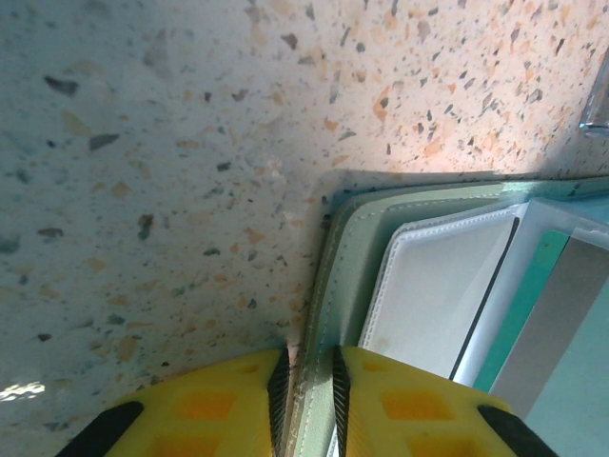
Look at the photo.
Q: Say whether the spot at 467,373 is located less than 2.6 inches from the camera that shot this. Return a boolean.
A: False
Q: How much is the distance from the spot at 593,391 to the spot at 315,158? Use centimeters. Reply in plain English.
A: In the real scene, the spot at 593,391 and the spot at 315,158 are separated by 11.3 centimeters, point to point.
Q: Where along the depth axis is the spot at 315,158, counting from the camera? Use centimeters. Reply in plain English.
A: Seen from the camera, the spot at 315,158 lies at a depth of 6.8 centimeters.
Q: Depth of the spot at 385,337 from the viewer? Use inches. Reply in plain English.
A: The camera sees the spot at 385,337 at a depth of 3.9 inches.
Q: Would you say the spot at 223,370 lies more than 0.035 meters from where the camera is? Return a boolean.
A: True
